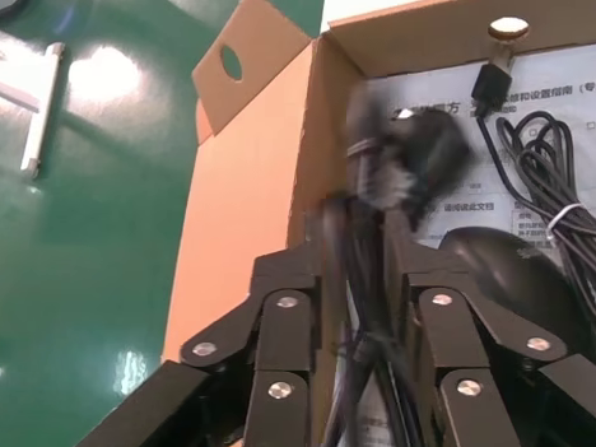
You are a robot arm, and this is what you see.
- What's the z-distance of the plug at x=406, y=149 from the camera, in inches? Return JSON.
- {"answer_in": 11.0}
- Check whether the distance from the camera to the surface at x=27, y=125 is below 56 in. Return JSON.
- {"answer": false}
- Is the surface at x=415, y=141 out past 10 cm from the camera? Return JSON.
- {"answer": true}
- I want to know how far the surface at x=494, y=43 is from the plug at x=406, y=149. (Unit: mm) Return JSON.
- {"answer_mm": 69}
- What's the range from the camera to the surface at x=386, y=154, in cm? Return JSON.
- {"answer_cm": 28.2}
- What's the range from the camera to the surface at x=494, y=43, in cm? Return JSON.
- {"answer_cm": 27.5}
